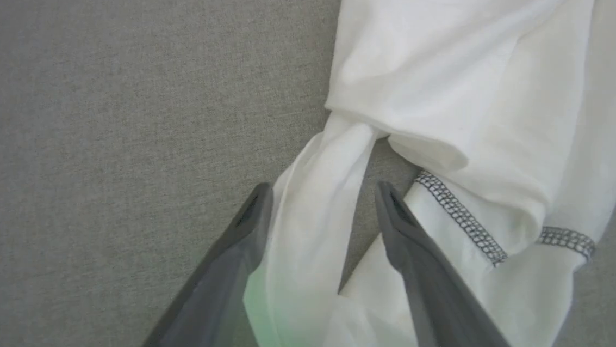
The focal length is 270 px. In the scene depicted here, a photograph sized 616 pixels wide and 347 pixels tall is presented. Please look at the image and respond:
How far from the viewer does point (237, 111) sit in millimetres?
139

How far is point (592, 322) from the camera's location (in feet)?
0.408

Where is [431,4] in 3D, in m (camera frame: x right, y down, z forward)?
(0.066, -0.091, 0.139)

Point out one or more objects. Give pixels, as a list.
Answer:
- stitched hem (459, 217)

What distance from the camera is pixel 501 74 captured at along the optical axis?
13.1cm

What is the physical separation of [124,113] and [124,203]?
4.8 cm

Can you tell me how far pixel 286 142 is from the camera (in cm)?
14.3

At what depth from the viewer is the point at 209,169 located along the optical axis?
0.445 ft

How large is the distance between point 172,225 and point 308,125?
8.6 cm

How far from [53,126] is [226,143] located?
0.315 ft

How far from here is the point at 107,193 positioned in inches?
5.17

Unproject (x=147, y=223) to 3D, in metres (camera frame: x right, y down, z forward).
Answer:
(-0.078, 0.024, 0.130)

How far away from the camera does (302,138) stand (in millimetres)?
145

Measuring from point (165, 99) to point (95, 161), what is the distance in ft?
0.156

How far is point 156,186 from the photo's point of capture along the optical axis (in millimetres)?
133
